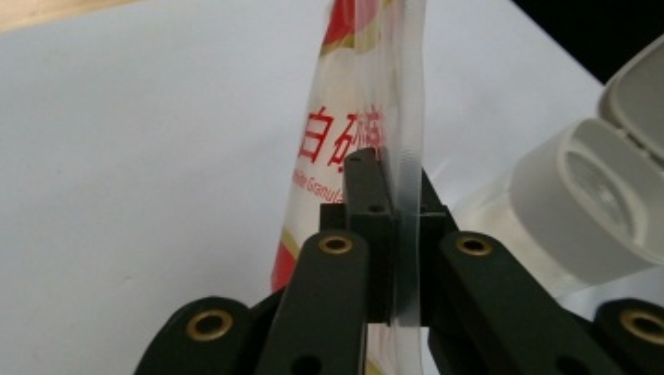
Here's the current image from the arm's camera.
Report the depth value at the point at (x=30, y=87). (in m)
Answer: 0.218 m
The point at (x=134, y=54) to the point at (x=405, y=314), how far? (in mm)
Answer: 246 mm
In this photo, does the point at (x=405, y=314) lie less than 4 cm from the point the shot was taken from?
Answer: no
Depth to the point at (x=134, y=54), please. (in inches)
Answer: 9.9 in
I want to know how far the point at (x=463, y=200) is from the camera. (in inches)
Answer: 11.3 in
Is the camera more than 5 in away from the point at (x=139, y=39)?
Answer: yes
